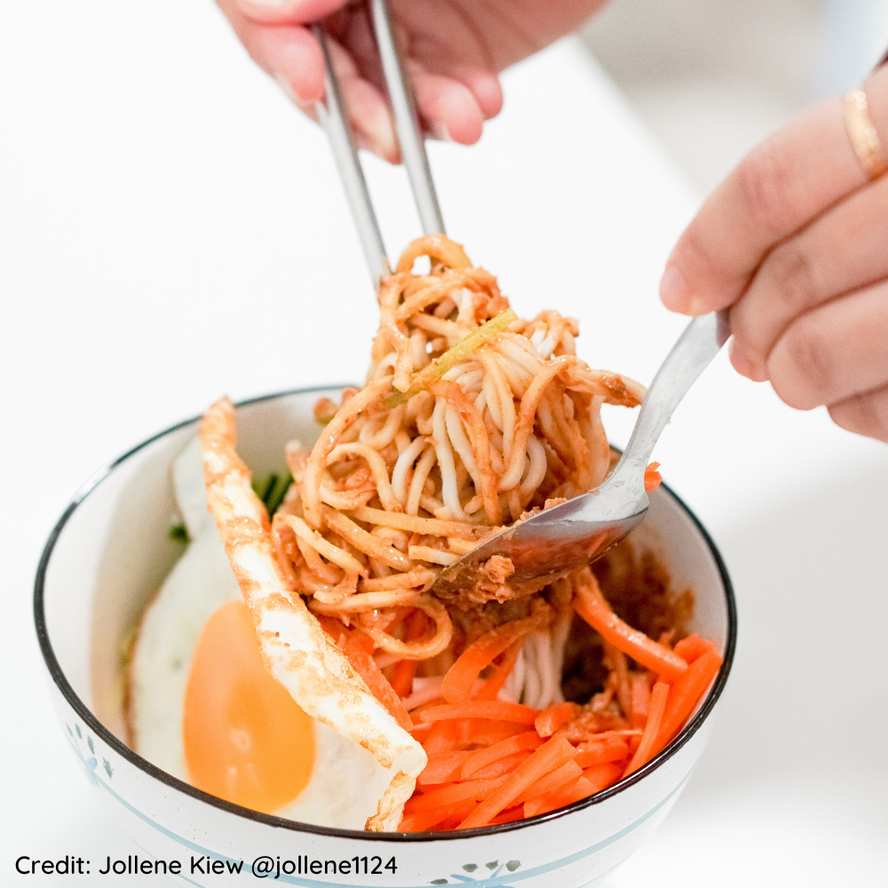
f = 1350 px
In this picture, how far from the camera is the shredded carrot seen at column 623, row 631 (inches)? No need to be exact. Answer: 12 inches
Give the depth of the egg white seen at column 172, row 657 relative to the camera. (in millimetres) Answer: 331 millimetres
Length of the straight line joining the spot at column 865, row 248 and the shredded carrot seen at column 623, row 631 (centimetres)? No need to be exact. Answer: 11 centimetres
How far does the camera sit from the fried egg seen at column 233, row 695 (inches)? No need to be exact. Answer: 12 inches
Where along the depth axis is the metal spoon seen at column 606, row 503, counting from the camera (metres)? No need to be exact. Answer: 0.29 metres
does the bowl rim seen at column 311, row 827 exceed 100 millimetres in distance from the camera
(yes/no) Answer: Yes
